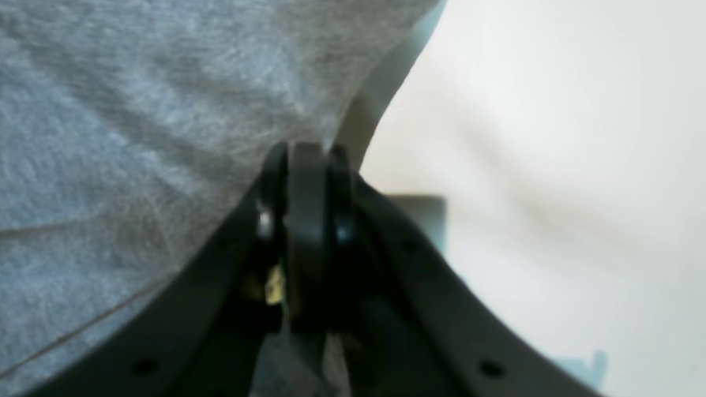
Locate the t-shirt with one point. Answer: (47, 127)
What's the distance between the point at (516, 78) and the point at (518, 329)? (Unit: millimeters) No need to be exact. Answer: 95
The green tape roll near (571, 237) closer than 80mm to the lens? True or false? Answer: No green tape roll visible.
